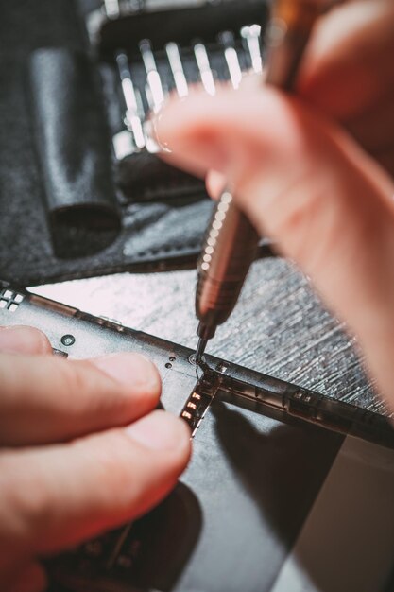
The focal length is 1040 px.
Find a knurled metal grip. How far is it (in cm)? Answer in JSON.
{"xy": [224, 261], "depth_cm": 21.0}
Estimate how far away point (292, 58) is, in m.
0.178
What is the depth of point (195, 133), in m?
0.193
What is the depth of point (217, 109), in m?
0.191
